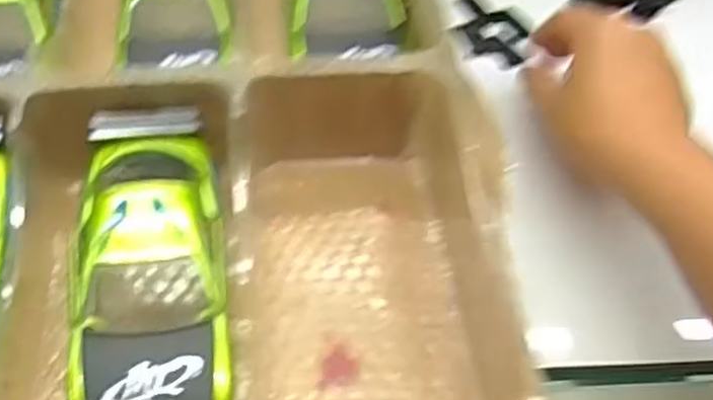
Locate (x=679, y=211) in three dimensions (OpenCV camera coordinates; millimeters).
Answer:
(142, 7, 361)

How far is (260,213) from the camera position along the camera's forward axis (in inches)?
12.06

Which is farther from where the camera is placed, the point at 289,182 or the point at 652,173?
the point at 652,173

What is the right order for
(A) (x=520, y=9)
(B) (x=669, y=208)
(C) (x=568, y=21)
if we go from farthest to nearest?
1. (A) (x=520, y=9)
2. (C) (x=568, y=21)
3. (B) (x=669, y=208)

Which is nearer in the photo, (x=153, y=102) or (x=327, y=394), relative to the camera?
(x=327, y=394)

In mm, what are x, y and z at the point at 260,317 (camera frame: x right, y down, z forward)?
(-35, 42, 270)

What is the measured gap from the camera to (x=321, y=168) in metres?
0.32

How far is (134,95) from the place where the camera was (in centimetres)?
28.9

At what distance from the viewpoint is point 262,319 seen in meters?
0.27

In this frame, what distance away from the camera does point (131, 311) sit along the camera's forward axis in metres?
0.27

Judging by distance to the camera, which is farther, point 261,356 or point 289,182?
point 289,182

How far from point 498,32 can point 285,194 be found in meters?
0.29

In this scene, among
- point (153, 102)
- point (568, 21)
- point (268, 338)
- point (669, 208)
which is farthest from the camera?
point (568, 21)

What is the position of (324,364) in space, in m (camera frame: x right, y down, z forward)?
(-0.011, 0.056, 0.257)

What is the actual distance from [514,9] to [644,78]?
0.18 meters

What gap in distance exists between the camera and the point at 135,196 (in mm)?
260

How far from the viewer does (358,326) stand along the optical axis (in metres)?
0.27

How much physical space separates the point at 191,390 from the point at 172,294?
5.7 centimetres

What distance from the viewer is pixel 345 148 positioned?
1.061 ft

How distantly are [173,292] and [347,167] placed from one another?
0.301ft

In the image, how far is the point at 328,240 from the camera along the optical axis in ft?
0.97

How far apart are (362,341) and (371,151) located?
0.09m

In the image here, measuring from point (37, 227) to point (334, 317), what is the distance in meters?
0.12
